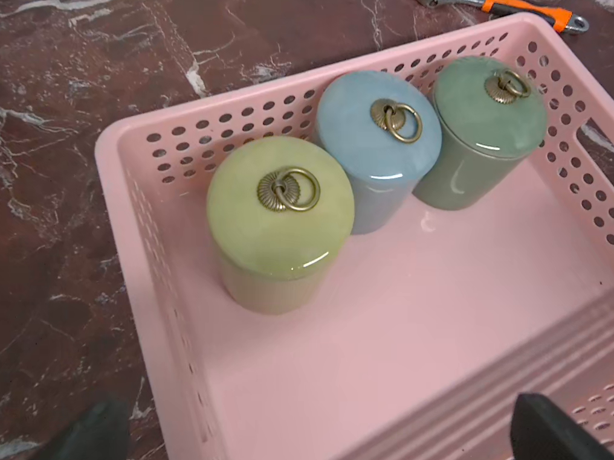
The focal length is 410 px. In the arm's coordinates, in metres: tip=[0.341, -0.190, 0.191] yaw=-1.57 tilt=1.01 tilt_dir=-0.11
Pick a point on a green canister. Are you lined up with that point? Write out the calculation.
Green canister: at (281, 207)
Where the gripper would land if lowered vertically: (268, 426)
Gap right in the picture ≈ -0.005 m (measured in the arm's xy plane; from this camera angle, the point appears right of the landing spot)
Gap up in the picture ≈ 0.088 m
Picture right, in the arm's axes = (cos(yaw), sin(yaw)) = (cos(-1.57), sin(-1.57)) = (0.001, -1.000)
Picture up, in the arm's axes = (-sin(yaw), cos(yaw)) = (1.000, 0.001)
Move = gap right × picture right + gap up × picture up = -0.005 × (0.001, -1.000) + 0.088 × (1.000, 0.001) = (0.088, 0.005) m
New position = tip + move = (0.341, -0.190) + (0.088, 0.005) = (0.429, -0.185) m
Length of the move = √(0.088² + 0.005²) = 0.088 m
Lined up (within 0.02 m)? 0.088 ≥ 0.02, so no
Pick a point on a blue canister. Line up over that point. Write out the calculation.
Blue canister: at (378, 127)
Where the gripper would land if lowered vertically: (268, 426)
Gap right in the picture ≈ 0.049 m
Gap up in the picture ≈ 0.142 m
Picture right, in the arm's axes = (cos(yaw), sin(yaw)) = (cos(-1.57), sin(-1.57)) = (0.001, -1.000)
Picture up, in the arm's axes = (-sin(yaw), cos(yaw)) = (1.000, 0.001)
Move = gap right × picture right + gap up × picture up = 0.049 × (0.001, -1.000) + 0.142 × (1.000, 0.001) = (0.142, -0.049) m
New position = tip + move = (0.341, -0.190) + (0.142, -0.049) = (0.483, -0.239) m
Length of the move = √(0.142² + (-0.049)²) = 0.150 m
Lined up to begin with (within 0.02 m)? 0.150 ≥ 0.02, so no
